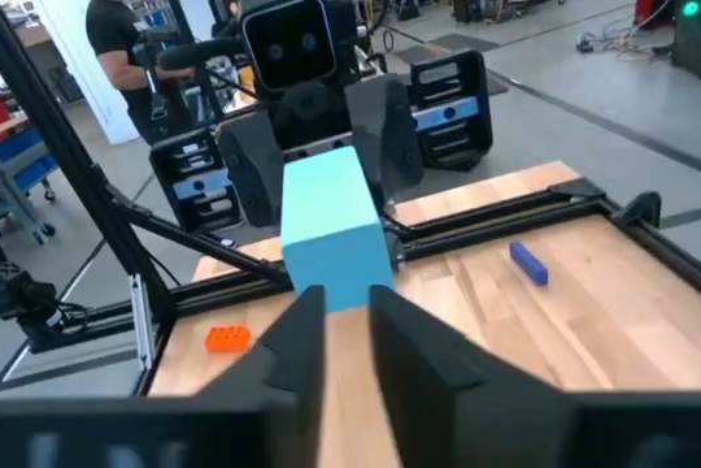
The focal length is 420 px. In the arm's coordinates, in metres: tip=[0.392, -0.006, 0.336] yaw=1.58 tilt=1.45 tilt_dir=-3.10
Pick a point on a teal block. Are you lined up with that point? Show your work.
Teal block: at (335, 254)
Going straight down, the gripper lands: below the image
Gap right in the image ≈ -0.003 m
Gap up in the image ≈ 0.015 m
Image right, in the arm's axes = (cos(yaw), sin(yaw)) = (cos(1.58), sin(1.58)) = (-0.009, 1.000)
Image up, in the arm's axes = (-sin(yaw), cos(yaw)) = (-1.000, -0.009)
Move = gap right × image right + gap up × image up = -0.003 × (-0.009, 1.000) + 0.015 × (-1.000, -0.009) = (-0.015, -0.003) m
Goal = tip + move = (0.392, -0.006) + (-0.015, -0.003) = (0.377, -0.009) m
Length of the move = √((-0.015)² + (-0.003)²) = 0.015 m
Lined up (within 0.02 m)? 0.015 < 0.02, so yes
